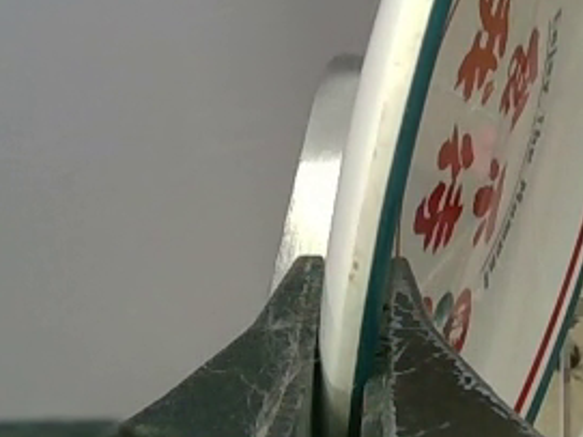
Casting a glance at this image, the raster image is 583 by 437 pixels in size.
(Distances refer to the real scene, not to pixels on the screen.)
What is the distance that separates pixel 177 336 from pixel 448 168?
1.549ft

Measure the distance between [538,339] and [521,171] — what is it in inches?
1.99

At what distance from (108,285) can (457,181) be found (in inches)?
16.36

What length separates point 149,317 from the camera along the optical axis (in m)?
0.588

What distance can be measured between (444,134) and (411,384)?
0.073 meters

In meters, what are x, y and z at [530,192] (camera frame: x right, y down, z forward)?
(0.068, -0.007, 0.232)

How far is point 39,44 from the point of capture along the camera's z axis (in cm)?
46.3

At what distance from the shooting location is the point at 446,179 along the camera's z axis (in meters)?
0.162

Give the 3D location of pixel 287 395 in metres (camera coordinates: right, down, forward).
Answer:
(0.000, 0.018, 0.087)

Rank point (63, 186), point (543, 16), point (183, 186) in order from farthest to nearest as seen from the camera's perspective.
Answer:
point (183, 186) → point (63, 186) → point (543, 16)

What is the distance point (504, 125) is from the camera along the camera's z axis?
192mm

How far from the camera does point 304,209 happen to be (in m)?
0.219

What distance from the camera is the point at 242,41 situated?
55.6cm

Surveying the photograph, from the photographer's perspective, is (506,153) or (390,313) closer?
(390,313)

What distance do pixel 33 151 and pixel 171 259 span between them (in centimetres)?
13.3

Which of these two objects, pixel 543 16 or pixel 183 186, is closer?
pixel 543 16

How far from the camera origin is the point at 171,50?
52.1cm

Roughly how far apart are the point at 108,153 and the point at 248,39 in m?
0.120

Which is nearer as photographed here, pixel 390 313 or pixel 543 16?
pixel 390 313

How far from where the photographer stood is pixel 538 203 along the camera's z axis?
9.34 inches

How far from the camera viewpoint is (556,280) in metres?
0.243

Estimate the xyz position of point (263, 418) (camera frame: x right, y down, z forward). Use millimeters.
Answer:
(-2, 18, 81)

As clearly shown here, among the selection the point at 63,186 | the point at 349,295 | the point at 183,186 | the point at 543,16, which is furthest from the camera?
the point at 183,186
